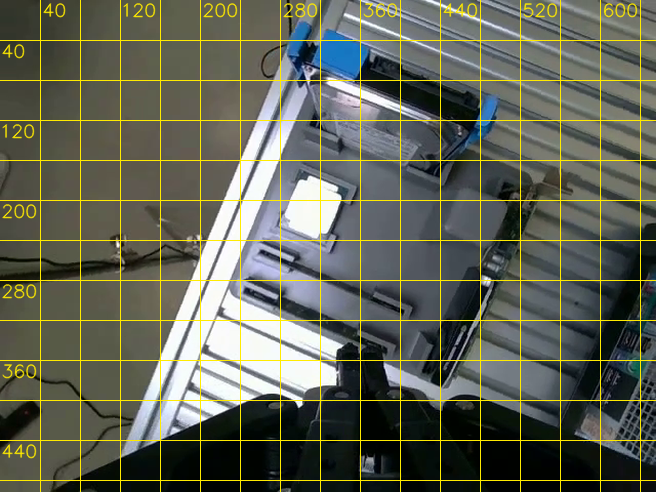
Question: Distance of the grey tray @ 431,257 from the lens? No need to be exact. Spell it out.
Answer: Fourteen inches.

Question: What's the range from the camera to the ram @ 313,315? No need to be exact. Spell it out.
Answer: Fourteen inches.

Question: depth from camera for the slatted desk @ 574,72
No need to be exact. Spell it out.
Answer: Fourteen inches.

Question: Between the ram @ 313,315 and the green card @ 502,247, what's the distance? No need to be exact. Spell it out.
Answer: Seven inches.

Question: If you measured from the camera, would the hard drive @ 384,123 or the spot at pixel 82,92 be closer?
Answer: The hard drive @ 384,123.

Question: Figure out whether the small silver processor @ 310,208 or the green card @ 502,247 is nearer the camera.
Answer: The green card.

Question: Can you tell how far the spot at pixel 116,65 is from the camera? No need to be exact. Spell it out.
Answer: Forty-nine inches.

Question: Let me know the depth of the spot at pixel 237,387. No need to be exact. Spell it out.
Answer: Fifteen inches.

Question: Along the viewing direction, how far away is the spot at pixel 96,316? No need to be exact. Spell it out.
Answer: Forty-nine inches.

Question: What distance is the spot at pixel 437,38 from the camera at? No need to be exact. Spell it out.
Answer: Fourteen inches.

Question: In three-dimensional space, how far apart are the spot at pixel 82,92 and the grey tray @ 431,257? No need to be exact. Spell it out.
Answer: Fifty-three inches.

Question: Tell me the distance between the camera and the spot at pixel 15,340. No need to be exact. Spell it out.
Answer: Fifty inches.

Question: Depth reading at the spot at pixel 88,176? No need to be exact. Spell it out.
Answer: Fifty inches.

